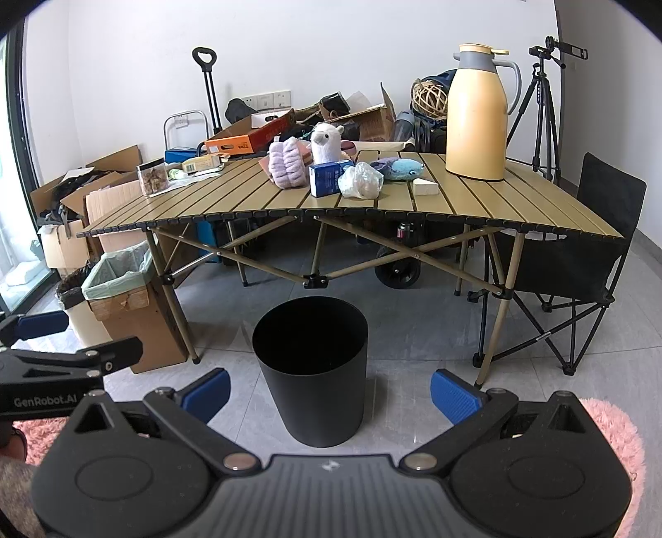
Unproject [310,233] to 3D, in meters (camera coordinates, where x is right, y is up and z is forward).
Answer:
(-0.118, 0.342, 1.584)

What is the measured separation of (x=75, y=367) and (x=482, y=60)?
0.768m

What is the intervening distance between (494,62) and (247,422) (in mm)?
1024

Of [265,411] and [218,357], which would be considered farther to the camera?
[218,357]

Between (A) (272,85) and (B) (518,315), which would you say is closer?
(B) (518,315)

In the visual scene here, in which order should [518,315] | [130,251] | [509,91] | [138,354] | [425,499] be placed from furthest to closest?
[509,91] > [518,315] > [130,251] > [138,354] > [425,499]

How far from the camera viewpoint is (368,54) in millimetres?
1101

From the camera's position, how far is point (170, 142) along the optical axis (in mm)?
1436

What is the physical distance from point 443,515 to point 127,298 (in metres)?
0.866

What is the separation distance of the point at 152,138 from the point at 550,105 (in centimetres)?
208.5

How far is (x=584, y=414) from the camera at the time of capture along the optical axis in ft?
0.205

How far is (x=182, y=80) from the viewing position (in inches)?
47.76

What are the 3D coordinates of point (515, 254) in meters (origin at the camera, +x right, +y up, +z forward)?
(0.353, 0.085, 0.516)

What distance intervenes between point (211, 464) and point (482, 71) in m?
0.730

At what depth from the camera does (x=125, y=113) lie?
4.298 ft

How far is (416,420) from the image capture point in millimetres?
687

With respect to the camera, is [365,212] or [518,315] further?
[518,315]

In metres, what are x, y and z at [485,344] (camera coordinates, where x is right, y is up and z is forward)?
(0.474, -0.143, 0.866)

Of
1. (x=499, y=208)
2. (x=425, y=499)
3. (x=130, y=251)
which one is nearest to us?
(x=425, y=499)

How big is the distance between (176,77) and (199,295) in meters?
1.244

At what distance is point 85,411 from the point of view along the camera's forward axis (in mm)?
60

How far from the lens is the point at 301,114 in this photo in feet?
3.990

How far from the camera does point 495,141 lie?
1.733 feet
